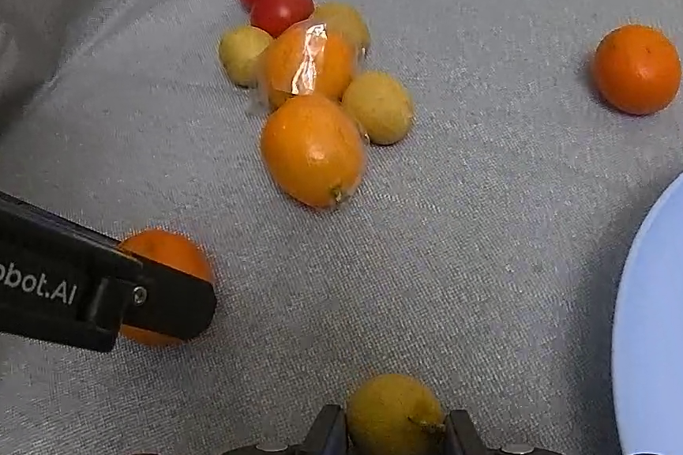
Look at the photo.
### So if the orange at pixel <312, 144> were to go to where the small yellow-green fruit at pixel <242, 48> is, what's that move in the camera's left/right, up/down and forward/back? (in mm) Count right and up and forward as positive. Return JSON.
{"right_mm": -39, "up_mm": 56, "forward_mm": 40}

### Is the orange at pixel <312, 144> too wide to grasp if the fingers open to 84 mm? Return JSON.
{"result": false}

